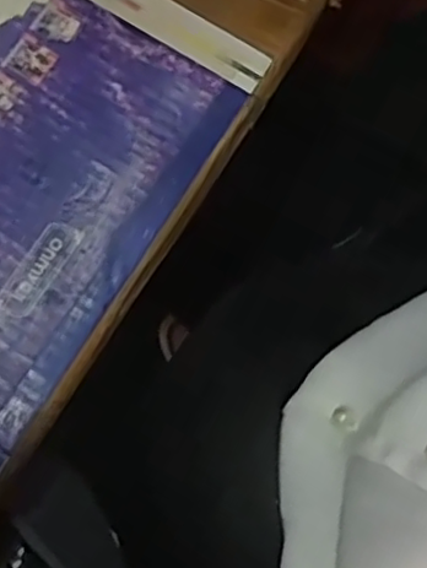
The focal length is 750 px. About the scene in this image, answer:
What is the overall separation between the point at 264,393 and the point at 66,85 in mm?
173

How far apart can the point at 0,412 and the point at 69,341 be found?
4.1 centimetres

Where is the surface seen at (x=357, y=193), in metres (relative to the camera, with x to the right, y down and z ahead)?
(0.104, -0.067, 0.548)

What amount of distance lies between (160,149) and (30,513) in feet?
0.542

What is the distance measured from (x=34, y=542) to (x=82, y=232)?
13.0 centimetres

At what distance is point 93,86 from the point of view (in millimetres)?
345

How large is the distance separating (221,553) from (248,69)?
0.734 ft

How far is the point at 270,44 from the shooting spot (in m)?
0.355

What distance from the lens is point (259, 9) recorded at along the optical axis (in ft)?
1.172

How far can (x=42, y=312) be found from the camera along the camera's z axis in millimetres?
325

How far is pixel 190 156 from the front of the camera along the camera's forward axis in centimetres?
34.4

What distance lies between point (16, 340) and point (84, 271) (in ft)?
0.135

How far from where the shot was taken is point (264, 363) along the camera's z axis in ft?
1.202

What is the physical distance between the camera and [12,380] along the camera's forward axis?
31.9cm

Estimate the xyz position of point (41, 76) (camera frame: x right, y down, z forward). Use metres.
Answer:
(-0.082, -0.099, 0.344)

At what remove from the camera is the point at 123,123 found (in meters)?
0.342

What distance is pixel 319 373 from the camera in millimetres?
355

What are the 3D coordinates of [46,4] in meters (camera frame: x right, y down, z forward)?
(-0.082, -0.137, 0.349)
